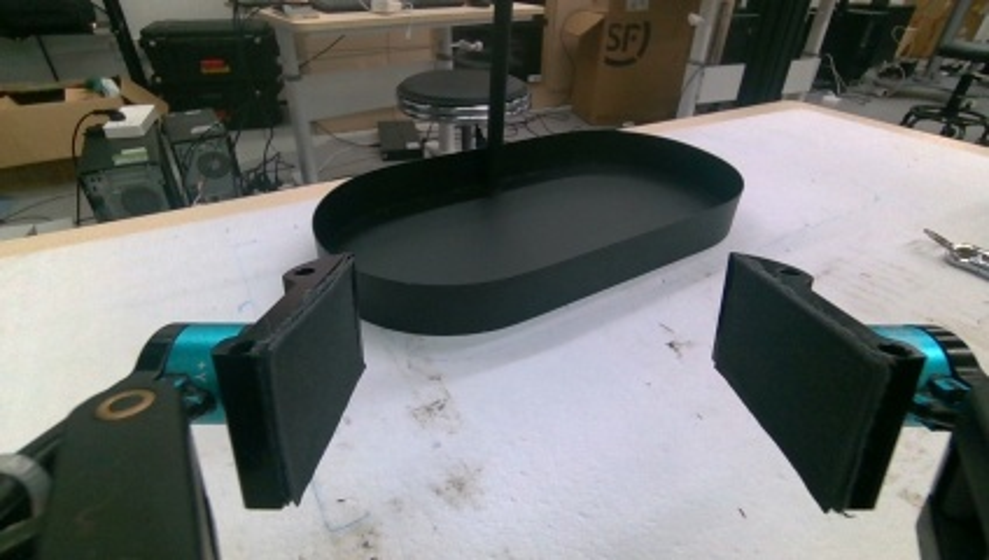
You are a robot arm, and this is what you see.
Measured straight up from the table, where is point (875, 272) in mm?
0 mm
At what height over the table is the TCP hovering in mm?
96 mm
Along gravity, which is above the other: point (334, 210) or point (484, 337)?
point (334, 210)
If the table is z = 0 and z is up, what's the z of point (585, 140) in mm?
39 mm
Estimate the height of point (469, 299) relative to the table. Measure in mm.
24 mm
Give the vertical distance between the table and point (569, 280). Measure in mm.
20 mm
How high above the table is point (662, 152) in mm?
35 mm
